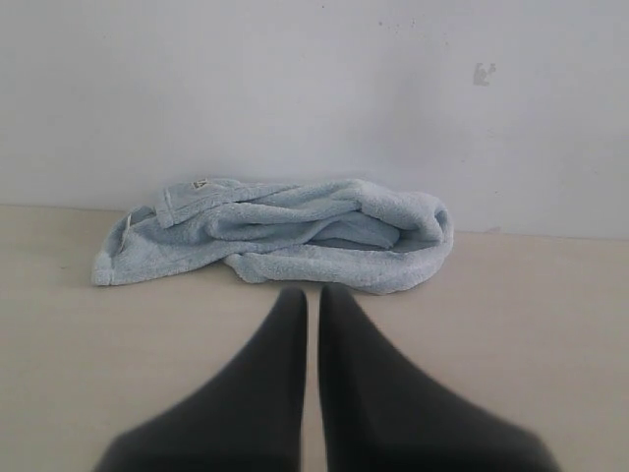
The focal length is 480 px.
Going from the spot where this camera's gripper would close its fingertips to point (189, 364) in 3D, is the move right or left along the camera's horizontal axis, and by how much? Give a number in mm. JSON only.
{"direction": "left", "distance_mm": 108}

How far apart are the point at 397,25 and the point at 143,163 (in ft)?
1.261

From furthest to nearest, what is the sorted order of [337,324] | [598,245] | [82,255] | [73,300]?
[598,245]
[82,255]
[73,300]
[337,324]

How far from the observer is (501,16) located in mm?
631

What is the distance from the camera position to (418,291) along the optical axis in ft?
1.847

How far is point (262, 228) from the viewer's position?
61.4 centimetres

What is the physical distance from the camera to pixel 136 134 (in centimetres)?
65.0

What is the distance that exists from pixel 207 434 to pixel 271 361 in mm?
24

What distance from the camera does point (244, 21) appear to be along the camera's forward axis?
0.606 metres

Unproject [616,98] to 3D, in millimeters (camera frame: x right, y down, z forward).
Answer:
(426, -161, 684)

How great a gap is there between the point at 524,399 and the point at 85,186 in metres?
0.592

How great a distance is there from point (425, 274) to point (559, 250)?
259 mm

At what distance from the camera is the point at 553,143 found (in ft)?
2.310

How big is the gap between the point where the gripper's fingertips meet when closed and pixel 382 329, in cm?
38.5

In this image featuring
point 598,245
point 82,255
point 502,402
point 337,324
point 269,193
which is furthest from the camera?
point 598,245

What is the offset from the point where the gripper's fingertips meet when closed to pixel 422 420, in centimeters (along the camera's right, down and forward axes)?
(1.2, -0.6, -5.9)

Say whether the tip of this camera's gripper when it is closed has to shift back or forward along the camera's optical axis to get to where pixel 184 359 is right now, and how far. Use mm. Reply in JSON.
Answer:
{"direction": "forward", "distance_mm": 304}

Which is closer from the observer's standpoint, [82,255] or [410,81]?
[82,255]

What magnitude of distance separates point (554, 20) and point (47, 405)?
0.702m

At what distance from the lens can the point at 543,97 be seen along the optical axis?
0.677 meters

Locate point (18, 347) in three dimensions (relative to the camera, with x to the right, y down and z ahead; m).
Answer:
(-0.251, 0.114, 0.417)

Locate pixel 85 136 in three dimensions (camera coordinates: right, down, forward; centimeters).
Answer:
(-30.1, -10.3, 64.7)

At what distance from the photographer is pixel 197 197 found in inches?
24.34

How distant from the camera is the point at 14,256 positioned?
1.801 feet

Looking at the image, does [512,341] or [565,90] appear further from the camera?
[565,90]

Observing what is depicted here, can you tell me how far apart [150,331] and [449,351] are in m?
0.284
